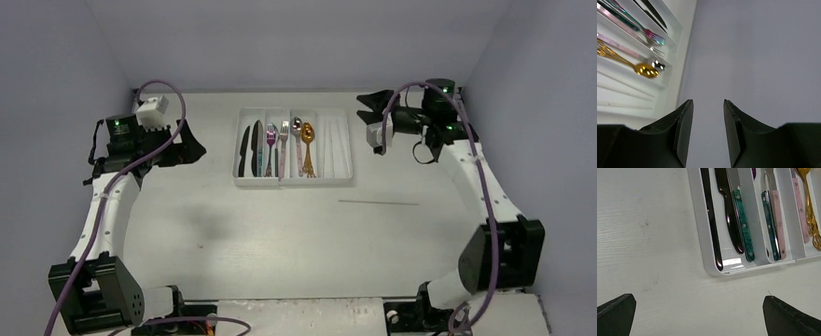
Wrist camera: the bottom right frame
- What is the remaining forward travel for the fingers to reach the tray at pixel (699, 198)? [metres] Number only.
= 0.218
